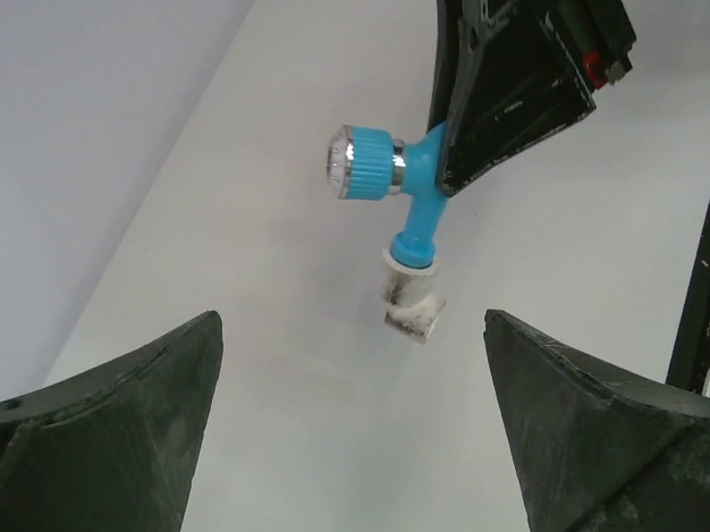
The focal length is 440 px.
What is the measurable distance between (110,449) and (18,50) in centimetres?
65.4

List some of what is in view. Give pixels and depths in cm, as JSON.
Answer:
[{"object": "small white-grey pipe fitting", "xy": [414, 307], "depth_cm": 28.2}, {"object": "faucet", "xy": [407, 177], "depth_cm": 23.1}]

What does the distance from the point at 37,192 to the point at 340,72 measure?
1.427 feet

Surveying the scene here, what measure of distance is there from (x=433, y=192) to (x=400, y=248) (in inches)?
1.78

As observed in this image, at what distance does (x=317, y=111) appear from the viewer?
58.7 cm

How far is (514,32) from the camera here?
0.181m

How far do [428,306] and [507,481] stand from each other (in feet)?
0.517

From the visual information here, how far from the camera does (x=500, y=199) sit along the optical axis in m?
0.418

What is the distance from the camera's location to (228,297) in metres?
0.529

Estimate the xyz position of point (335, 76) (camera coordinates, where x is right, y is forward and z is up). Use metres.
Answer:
(-0.027, 0.598, 0.257)

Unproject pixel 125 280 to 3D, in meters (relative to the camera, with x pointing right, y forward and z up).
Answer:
(-0.331, 0.636, -0.021)

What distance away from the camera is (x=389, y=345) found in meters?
0.413

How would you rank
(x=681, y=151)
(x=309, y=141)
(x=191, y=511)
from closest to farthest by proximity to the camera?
(x=681, y=151) → (x=191, y=511) → (x=309, y=141)

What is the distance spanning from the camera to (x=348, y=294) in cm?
45.5

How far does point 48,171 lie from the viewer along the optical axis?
59.0 centimetres

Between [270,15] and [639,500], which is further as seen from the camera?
[270,15]

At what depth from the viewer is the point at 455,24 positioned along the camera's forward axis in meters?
0.209
